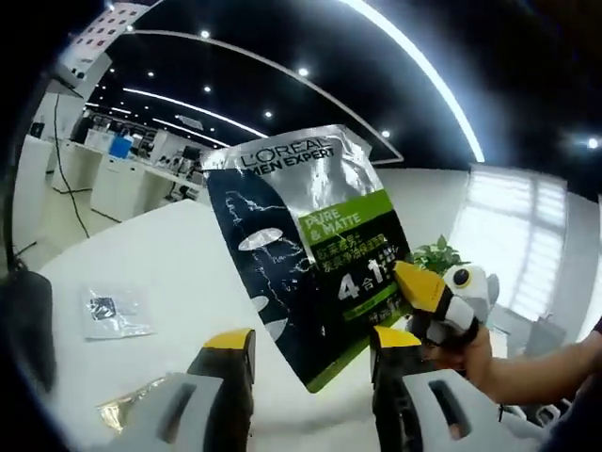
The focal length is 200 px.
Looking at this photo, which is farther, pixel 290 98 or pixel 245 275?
pixel 290 98

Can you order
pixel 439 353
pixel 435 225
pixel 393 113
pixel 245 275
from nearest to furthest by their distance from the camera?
1. pixel 245 275
2. pixel 439 353
3. pixel 393 113
4. pixel 435 225

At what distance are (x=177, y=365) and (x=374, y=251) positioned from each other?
0.467 feet

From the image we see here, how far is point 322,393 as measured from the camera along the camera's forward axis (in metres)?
0.12

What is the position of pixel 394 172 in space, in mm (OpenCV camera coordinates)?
(1511, -1149, 3175)

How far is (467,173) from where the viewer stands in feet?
6.66

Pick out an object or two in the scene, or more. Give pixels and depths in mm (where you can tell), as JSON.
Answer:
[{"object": "small clear packet", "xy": [111, 311]}, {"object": "gold foil packet", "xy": [115, 412]}, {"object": "white table", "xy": [150, 254], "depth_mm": 190}]

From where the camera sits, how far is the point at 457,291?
0.547 ft

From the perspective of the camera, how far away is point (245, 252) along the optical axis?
9.1 cm

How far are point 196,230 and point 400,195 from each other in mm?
3140

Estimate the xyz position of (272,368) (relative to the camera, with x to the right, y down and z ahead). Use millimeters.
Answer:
(-28, 99, 126)

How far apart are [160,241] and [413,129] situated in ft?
9.38

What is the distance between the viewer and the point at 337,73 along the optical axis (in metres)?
1.78

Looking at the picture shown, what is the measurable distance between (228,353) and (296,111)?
3.59m

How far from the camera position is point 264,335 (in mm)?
166

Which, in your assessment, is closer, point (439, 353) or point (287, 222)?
point (287, 222)

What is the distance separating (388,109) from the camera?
2006 millimetres

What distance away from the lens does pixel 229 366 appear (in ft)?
0.22
